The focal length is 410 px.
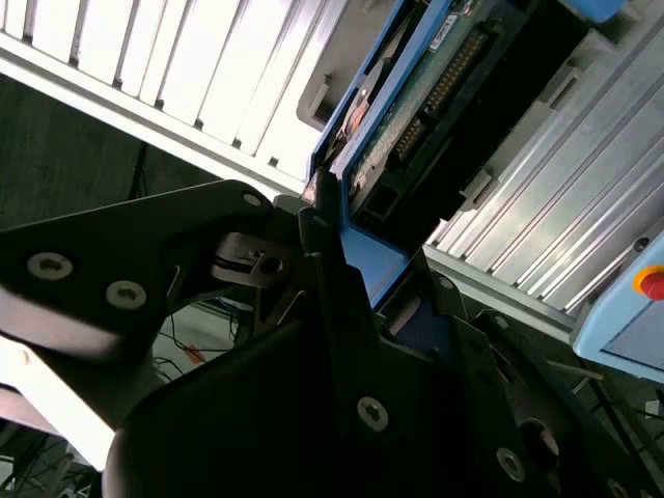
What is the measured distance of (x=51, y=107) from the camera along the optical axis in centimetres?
118.7

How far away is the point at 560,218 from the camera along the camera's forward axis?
1.446ft

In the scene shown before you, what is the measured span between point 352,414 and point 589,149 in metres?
0.437

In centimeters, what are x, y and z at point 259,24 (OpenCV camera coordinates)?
(-6.1, -19.1, 35.0)

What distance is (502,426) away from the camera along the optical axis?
7.7 centimetres

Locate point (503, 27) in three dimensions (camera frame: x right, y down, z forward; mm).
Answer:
(44, -56, 104)

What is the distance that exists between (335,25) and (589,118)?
253mm

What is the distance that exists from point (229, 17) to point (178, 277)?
12.98 inches

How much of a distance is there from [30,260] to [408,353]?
0.074 m

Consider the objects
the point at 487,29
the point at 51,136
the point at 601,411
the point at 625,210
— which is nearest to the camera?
the point at 487,29

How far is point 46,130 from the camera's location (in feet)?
4.017

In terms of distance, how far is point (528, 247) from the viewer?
46.0cm

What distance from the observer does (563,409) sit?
9.7 centimetres

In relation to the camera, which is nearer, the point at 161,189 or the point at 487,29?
the point at 487,29

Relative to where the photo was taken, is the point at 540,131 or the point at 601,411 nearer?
the point at 540,131

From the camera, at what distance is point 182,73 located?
371 millimetres

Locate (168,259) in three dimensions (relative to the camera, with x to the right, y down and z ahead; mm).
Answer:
(-34, 3, 86)

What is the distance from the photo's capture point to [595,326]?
1.528 ft

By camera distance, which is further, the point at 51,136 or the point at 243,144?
the point at 51,136

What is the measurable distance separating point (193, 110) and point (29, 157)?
120.6cm

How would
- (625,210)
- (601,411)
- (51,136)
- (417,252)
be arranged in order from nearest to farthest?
(417,252), (625,210), (51,136), (601,411)

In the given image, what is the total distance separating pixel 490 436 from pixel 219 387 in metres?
0.049

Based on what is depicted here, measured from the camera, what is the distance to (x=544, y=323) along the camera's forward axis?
518 mm
